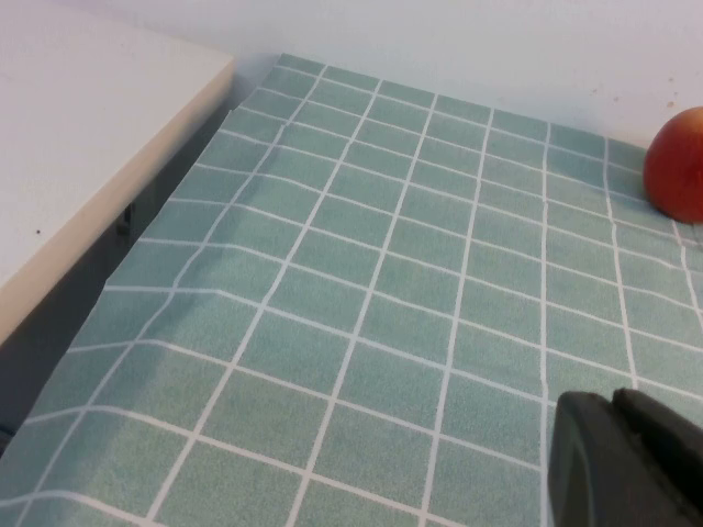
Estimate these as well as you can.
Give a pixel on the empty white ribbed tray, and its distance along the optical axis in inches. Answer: I'd need a view that shows the empty white ribbed tray, and this one doesn't.
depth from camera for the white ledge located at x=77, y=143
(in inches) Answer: 15 inches
